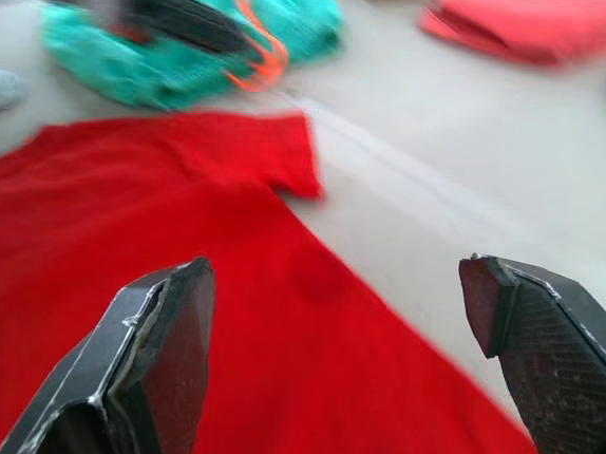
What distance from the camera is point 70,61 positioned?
0.393 metres

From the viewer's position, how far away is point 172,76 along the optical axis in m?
0.360

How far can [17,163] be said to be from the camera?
12.37 inches

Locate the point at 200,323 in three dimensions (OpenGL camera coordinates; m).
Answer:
(-0.021, -0.020, -0.083)

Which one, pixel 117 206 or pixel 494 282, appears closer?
pixel 494 282

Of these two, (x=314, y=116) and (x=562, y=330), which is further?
(x=314, y=116)

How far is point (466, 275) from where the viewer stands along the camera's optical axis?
0.100 meters

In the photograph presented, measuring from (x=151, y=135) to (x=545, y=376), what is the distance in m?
0.323

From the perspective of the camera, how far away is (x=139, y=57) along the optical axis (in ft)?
1.207

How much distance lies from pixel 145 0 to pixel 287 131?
0.130 meters

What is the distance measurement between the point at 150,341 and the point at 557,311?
0.067m

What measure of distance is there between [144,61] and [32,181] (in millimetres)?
145

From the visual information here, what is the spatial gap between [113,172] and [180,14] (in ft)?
0.399

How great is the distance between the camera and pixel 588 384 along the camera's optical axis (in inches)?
2.42

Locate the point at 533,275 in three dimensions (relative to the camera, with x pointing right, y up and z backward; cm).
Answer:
(4.4, -0.9, -7.8)

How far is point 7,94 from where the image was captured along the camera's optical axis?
0.371 m

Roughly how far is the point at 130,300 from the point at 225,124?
0.282 m

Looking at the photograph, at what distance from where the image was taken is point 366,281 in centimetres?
22.9

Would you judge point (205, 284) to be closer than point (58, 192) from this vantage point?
Yes

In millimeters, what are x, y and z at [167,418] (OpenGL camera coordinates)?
(-21, -30, -65)

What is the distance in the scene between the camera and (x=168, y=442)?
6.5 cm

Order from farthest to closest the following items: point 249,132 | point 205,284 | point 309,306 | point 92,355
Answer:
point 249,132
point 309,306
point 205,284
point 92,355

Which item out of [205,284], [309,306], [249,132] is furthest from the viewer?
[249,132]
